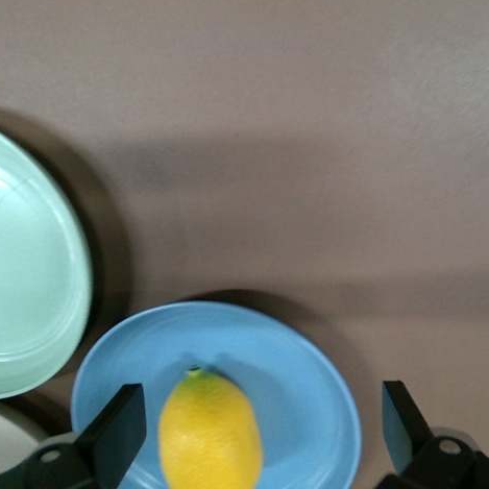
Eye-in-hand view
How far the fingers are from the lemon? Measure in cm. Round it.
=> approx. 10 centimetres
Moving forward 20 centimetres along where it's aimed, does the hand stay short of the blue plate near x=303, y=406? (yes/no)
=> no
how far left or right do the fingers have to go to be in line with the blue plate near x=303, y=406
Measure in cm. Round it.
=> right: 2 centimetres
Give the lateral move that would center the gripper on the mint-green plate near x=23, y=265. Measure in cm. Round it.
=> left: 17 centimetres
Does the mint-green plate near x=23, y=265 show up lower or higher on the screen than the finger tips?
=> higher
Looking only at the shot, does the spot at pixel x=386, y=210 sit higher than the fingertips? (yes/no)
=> yes
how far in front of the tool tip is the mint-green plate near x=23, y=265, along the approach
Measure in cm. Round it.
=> approx. 11 centimetres
